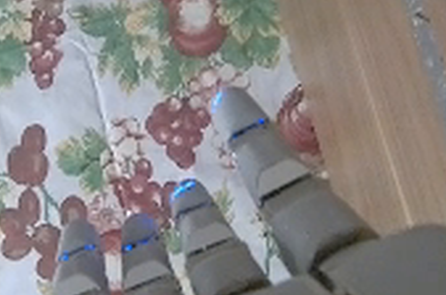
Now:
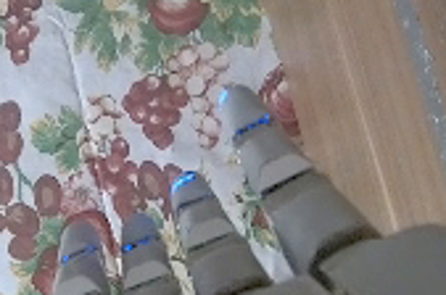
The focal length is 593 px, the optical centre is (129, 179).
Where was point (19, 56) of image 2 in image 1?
[44, 80]
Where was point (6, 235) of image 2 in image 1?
[34, 255]
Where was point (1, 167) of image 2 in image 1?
[27, 188]
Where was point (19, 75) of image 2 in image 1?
[44, 98]
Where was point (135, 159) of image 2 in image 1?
[159, 179]
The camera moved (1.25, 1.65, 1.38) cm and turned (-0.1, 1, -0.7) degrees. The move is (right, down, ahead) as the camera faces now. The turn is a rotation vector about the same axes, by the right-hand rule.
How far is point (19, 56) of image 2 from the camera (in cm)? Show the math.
Match in image 1: (44, 80)
Lens distortion: small, but non-square pixels can throw off triangulation
Estimated depth ≈ 56.0 cm
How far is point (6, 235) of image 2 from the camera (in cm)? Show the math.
Match in image 1: (34, 255)
Lens distortion: small, but non-square pixels can throw off triangulation
Estimated depth ≈ 54.0 cm
